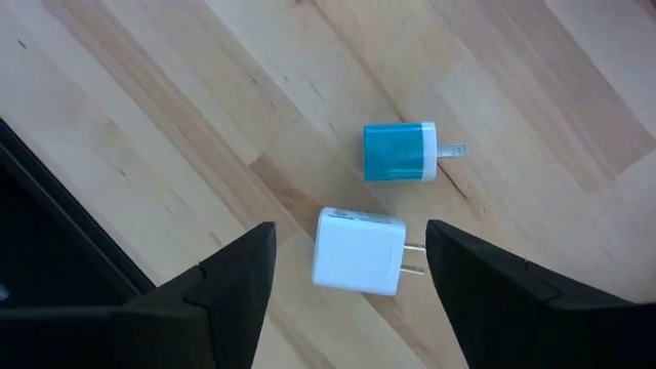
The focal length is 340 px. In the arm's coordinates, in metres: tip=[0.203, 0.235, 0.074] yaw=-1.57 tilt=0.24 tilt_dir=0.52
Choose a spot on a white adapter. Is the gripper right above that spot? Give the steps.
White adapter: pixel (361, 237)
Going straight down, the gripper lands at: (362, 191)
Gap right in the picture ~ 0.000 m
Gap up in the picture ~ -0.018 m
Picture right, in the arm's axes = (cos(yaw), sin(yaw)) = (cos(-1.57), sin(-1.57)) = (0.001, -1.000)
Picture up, in the arm's axes = (-sin(yaw), cos(yaw)) = (1.000, 0.001)
Move = gap right * picture right + gap up * picture up = 0.000 * (0.001, -1.000) + (-0.018) * (1.000, 0.001) = (-0.018, 0.000) m
Target = tip + move = (0.203, 0.235) + (-0.018, 0.000) = (0.185, 0.235) m
Distance to move = sqrt((-0.018)**2 + 0.000**2) = 0.018 m
Lined up (within 0.02 m)? 0.018 < 0.02, so yes
